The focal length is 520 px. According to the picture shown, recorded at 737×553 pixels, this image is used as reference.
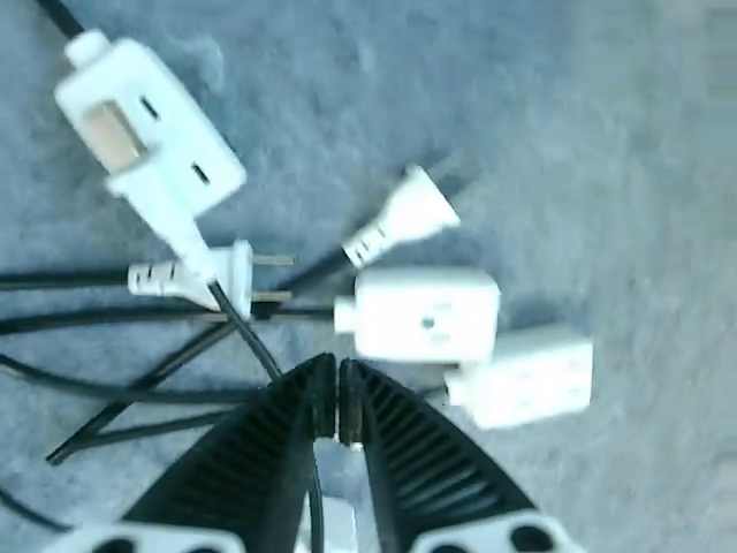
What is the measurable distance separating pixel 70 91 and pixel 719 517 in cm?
34.7

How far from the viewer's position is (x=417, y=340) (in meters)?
0.185

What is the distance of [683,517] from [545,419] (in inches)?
4.38

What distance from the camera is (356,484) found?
21.9 centimetres

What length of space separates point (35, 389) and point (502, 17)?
7.98 inches

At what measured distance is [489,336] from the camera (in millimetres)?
189

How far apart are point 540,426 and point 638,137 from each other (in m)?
0.128

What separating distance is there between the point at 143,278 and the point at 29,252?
35 millimetres

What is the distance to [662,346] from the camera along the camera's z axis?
0.234 m

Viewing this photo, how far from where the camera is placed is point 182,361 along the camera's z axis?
18.5 cm

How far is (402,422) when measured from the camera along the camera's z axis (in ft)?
0.343

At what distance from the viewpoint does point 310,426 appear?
0.370 feet

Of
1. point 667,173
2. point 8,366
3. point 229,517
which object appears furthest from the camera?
point 667,173

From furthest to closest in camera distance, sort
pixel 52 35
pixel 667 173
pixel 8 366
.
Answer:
pixel 667 173, pixel 8 366, pixel 52 35

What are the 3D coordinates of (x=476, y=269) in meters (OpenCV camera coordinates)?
(0.037, -0.003, 0.200)

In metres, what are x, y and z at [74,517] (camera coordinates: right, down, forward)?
(-0.114, 0.089, 0.193)

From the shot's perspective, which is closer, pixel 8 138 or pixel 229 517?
pixel 229 517

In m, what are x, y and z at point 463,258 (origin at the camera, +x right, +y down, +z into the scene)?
(0.032, -0.007, 0.199)

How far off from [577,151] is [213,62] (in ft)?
0.433

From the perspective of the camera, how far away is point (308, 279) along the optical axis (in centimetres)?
18.5

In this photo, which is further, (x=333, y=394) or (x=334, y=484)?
(x=334, y=484)

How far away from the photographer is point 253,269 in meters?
0.181

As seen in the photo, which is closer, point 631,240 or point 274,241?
point 274,241
